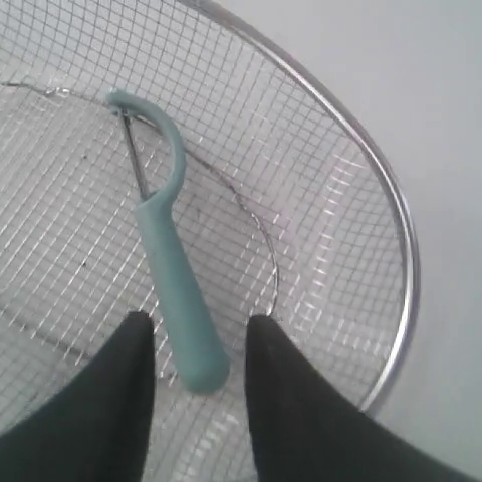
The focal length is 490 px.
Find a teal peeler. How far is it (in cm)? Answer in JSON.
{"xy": [171, 271], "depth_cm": 24.0}
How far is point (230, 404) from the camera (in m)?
0.252
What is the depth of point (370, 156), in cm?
21.7
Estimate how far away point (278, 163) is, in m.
0.260
